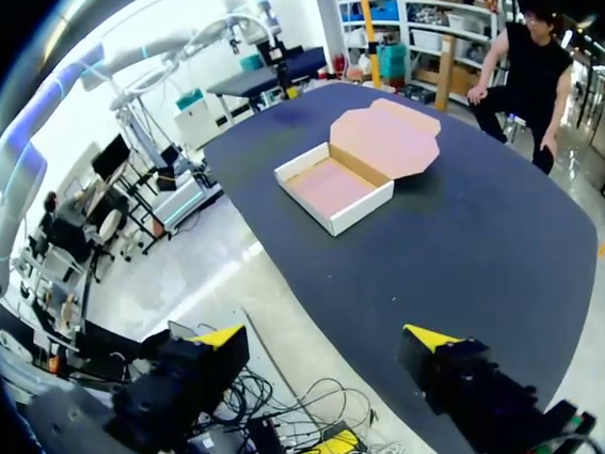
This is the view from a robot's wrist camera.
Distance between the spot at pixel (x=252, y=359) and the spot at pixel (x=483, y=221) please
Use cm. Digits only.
102.2
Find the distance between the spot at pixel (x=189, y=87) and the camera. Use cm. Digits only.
231.4
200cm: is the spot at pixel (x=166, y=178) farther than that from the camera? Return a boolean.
False
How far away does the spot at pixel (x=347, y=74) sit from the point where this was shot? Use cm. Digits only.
271.5
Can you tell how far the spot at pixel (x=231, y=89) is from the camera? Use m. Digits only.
1.433
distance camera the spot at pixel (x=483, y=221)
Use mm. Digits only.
313
